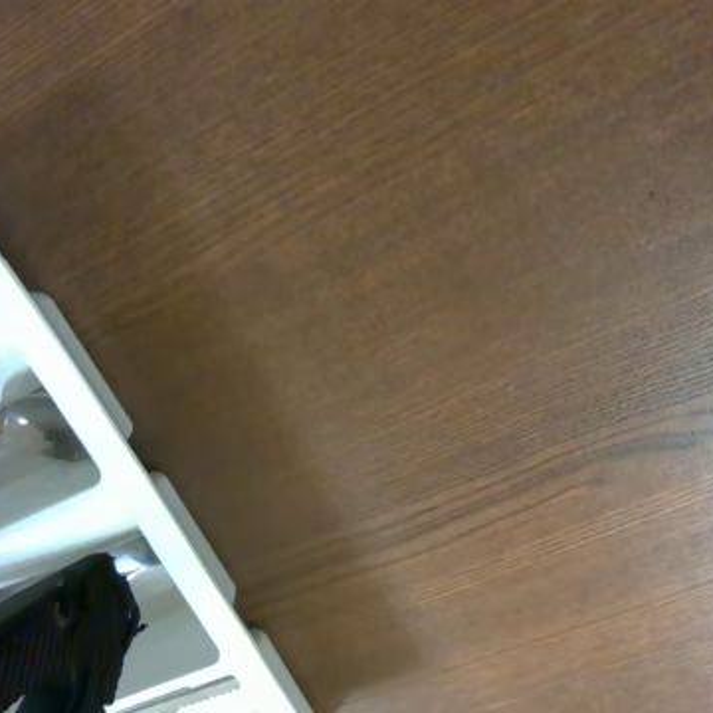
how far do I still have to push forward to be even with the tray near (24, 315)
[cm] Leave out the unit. 19.6
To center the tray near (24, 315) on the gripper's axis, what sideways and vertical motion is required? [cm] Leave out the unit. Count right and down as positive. (-18.5, 3.3)
